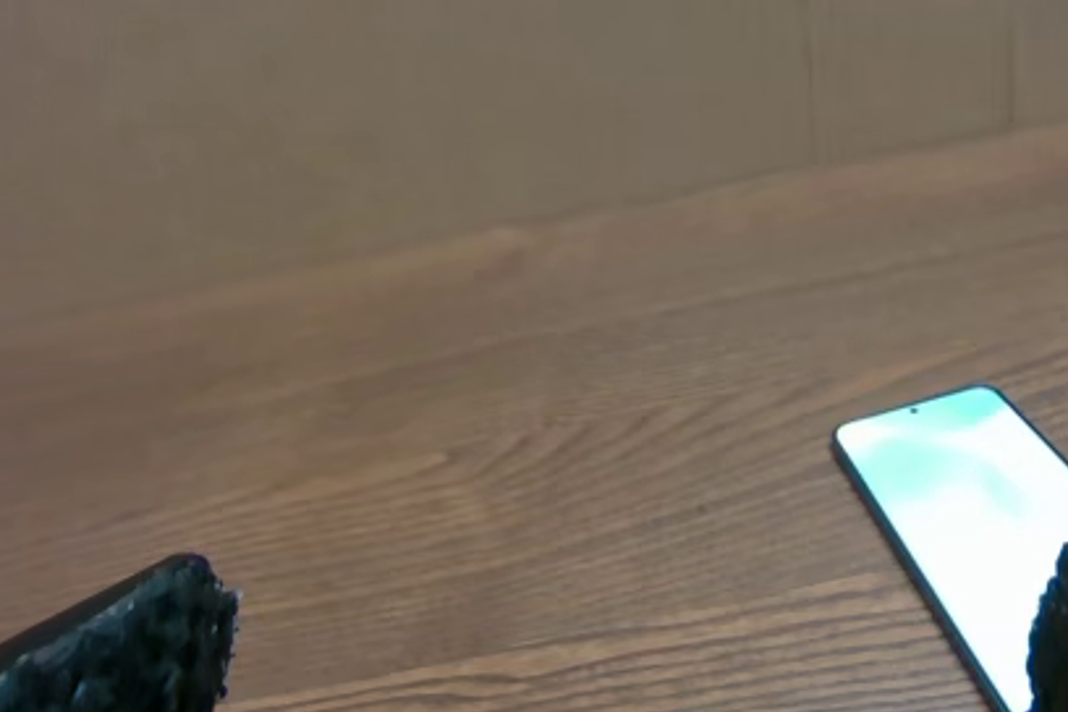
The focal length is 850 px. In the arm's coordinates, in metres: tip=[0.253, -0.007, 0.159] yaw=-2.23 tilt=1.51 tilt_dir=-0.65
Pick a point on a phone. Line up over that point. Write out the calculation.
Phone: pixel (982, 501)
Where the gripper would land: below the picture
Offset right in the picture ≈ 0.102 m
Offset up in the picture ≈ 0.169 m
Picture right, in the arm's axes = (cos(yaw), sin(yaw)) = (cos(-2.23), sin(-2.23)) = (-0.612, -0.790)
Picture up, in the arm's axes = (-sin(yaw), cos(yaw)) = (0.790, -0.612)
Move = offset right · picture right + offset up · picture up = 0.102 · (-0.612, -0.790) + 0.169 · (0.790, -0.612) = (0.071, -0.184) m
Target = tip + move = (0.253, -0.007) + (0.071, -0.184) = (0.324, -0.191) m
Distance to move = √(0.071² + (-0.184)²) = 0.197 m
Lined up before the move (within 0.02 m)? 0.197 ≥ 0.02, so no
